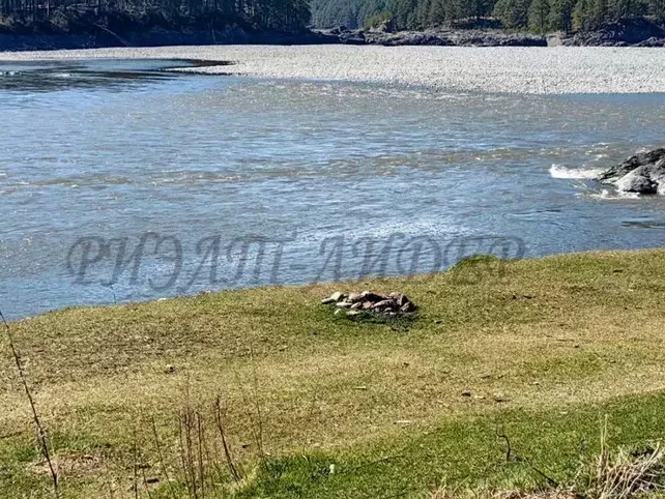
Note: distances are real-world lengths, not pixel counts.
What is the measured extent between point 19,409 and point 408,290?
8.30m

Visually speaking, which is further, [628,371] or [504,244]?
[504,244]

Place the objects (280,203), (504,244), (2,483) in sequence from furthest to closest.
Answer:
(280,203), (504,244), (2,483)

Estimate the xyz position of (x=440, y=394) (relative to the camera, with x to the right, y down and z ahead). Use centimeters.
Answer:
(134, 181, 1204)

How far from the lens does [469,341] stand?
14.8m

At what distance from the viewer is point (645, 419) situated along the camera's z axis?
33.7ft

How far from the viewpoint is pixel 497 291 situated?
58.4ft

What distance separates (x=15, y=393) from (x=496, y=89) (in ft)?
195

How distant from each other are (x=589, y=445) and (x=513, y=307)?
7524 mm

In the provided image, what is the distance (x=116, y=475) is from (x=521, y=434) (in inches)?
165

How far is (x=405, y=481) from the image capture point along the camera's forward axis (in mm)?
8779

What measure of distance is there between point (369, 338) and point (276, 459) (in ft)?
17.8

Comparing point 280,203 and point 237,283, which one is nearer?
point 237,283

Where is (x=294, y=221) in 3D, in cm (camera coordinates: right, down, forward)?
(-99, -74, 2527)

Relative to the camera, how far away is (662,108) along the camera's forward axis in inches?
2256

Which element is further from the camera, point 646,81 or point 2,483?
point 646,81

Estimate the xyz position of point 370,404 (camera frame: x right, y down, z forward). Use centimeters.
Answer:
(46, 188, 1171)

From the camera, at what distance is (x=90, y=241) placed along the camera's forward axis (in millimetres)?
22041

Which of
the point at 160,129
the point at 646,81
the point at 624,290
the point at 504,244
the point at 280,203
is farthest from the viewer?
the point at 646,81

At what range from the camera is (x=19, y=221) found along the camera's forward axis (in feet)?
78.7

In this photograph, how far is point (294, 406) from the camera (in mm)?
11655

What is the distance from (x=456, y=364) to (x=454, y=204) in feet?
49.6

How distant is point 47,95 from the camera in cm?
6107
